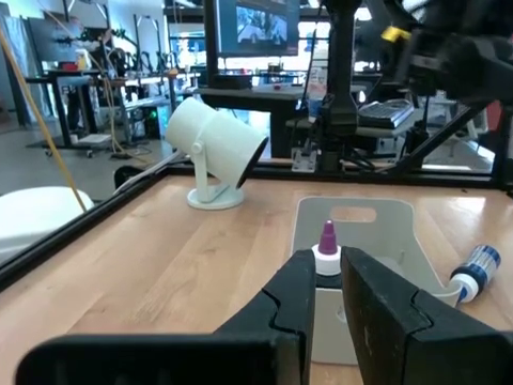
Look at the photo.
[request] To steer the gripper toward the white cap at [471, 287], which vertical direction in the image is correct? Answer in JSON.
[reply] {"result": "down"}
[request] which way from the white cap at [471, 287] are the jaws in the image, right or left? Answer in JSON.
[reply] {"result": "left"}
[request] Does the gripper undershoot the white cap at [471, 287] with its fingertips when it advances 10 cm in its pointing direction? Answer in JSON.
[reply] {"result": true}
